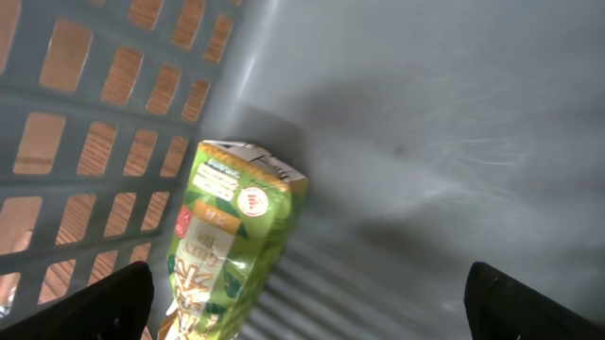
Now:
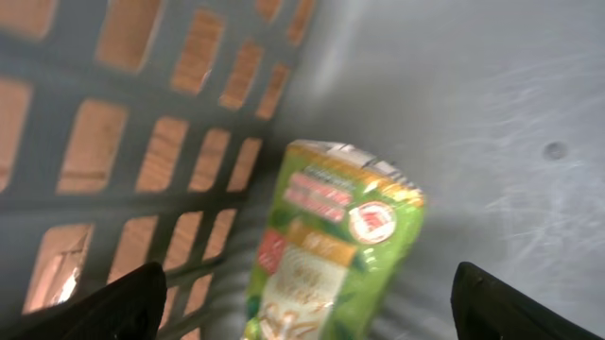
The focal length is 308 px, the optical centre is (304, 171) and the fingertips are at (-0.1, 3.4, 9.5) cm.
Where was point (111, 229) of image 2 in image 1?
[56, 204]
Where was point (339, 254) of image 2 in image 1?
[229, 224]
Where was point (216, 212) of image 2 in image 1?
[151, 194]
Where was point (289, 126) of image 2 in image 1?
[214, 125]
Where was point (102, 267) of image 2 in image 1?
[50, 232]
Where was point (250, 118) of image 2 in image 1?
[176, 121]
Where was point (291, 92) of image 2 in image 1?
[214, 98]
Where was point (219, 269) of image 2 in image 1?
[156, 240]
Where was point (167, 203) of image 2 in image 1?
[105, 185]
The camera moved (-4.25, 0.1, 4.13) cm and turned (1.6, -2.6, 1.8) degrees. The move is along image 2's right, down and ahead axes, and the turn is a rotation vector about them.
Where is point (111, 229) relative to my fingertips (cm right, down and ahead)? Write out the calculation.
In image 1: (56, 204)
Lens distortion: small, but the point shifts too little to triangulate reliably
Depth ≈ 9.3 cm
Right of the camera = (x − centre x) × depth / focal length = (111 − 304) × 9.3 / 308 = -5.8 cm
Down from the camera = (y − centre y) × depth / focal length = (229 − 171) × 9.3 / 308 = 1.8 cm
From the fingertips = (right, down, depth) − fingertips = (-5.8, 1.8, 9.3) − (-0.1, 3.4, 9.5) = (-5.7, -1.6, -0.2) cm
If I closed now, would that point be between the fingertips? no
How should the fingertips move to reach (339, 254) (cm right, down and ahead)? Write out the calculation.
In image 1: (229, 224)
Lens distortion: small
Corrected for the turn = (229, 224) rotated by (-1.6, 2.6, -1.8) degrees = (245, 234)
Shift in x = 245 − 339 = -94 px
Pixels from centre = 245 − 304 = -59 px
Depth = (focal length × move right − pixels from centre × move ahead) / shift = (308 × (-4.25) − (-59) × 4.13) / (-94) = (-1309 − (-243.67)) / (-94) = -1065.33 / (-94) = 11.3 cm
Right of the camera = (x − centre x) × depth / focal length = (339 − 304) × 11.3 / 308 = 1.3 cm
Down from the camera = (y − centre y) × depth / focal length = (254 − 171) × 11.3 / 308 = 3.0 cm
From the fingertips = (right, down, depth) − fingertips = (1.3, 3.0, 11.3) − (-0.1, 3.4, 9.5) = (1.4, -0.4, 1.8) cm
If I closed now, would that point be between the fingertips? no
